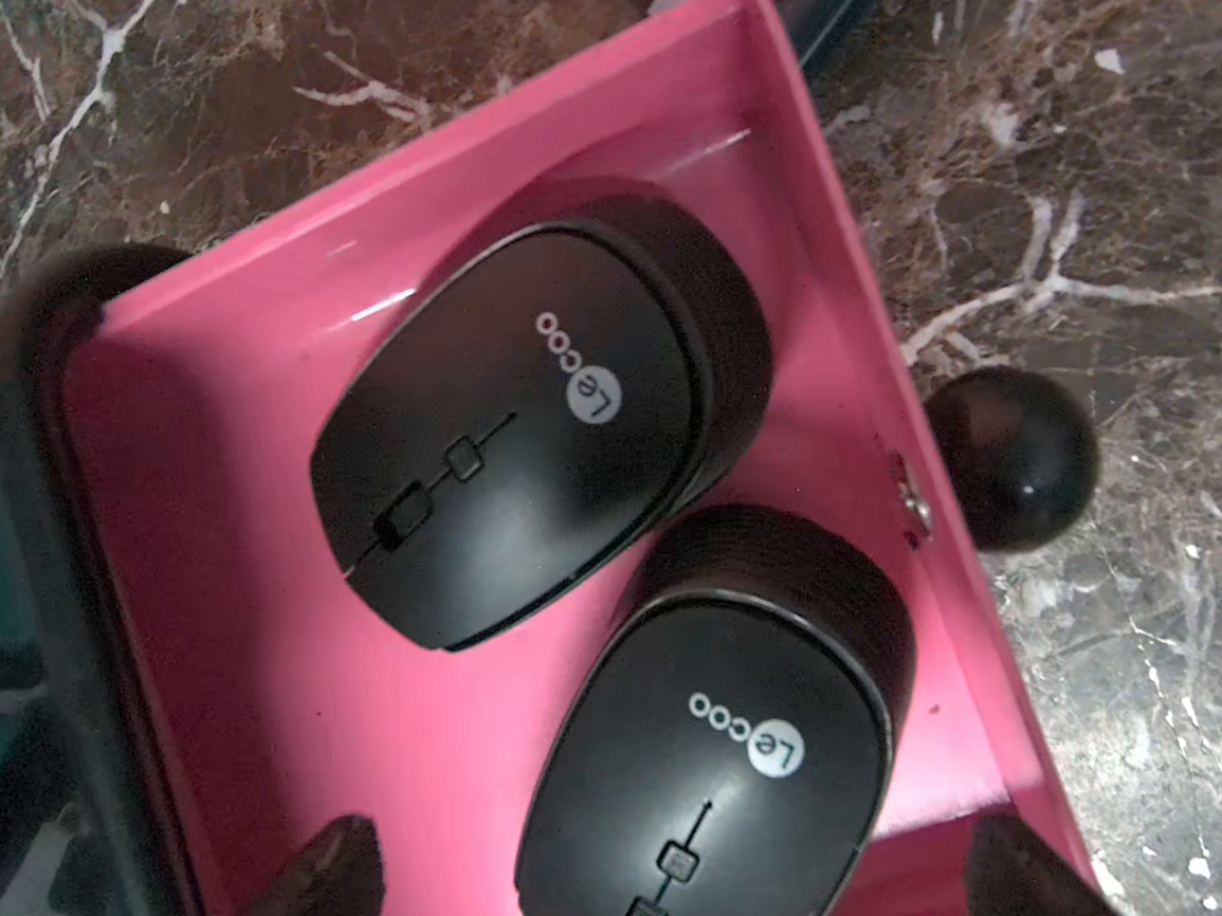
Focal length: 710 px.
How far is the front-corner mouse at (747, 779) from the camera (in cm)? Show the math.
Physical span ≈ 5.5 cm
Edge pixels: (577, 697), (867, 837)
Apparent span = sqrt((867 - 577)^2 + (837 - 697)^2) = 322 px
Depth = focal length * physical span / apparent span = 710 * 5.5 / 322 = 12.1 cm
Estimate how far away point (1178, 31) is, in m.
0.200
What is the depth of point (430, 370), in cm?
13.1
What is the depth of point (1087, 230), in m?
0.213
